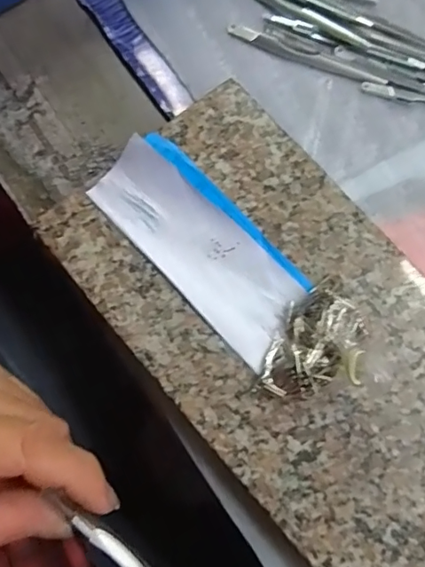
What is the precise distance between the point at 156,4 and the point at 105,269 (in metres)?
0.18

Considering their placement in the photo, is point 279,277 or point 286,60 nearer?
point 279,277

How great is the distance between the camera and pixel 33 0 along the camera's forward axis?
1.048ft

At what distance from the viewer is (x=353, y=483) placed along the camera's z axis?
227 mm

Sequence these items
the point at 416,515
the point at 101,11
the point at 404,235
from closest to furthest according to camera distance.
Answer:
the point at 416,515
the point at 404,235
the point at 101,11

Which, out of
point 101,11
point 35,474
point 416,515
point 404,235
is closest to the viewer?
point 35,474

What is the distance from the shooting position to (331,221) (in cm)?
25.1

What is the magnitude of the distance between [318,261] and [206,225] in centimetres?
5.9

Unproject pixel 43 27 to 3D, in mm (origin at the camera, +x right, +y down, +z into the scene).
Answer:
(-107, -164, 317)

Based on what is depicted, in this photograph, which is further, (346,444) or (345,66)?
(345,66)

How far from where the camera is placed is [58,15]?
0.32m

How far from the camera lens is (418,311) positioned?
239 mm

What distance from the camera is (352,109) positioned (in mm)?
293

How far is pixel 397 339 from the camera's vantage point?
238 mm

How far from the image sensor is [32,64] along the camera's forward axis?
31.1cm

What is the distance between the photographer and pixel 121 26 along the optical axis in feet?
1.02

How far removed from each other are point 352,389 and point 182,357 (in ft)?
0.27

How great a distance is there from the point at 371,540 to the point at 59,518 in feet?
0.43

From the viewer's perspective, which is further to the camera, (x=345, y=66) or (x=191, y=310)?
(x=345, y=66)

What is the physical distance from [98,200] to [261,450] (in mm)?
145

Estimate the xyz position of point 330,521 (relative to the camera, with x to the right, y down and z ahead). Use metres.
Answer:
(0.053, 0.105, 0.224)

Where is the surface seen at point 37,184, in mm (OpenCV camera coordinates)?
(-101, -59, 297)

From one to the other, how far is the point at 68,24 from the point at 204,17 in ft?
0.28
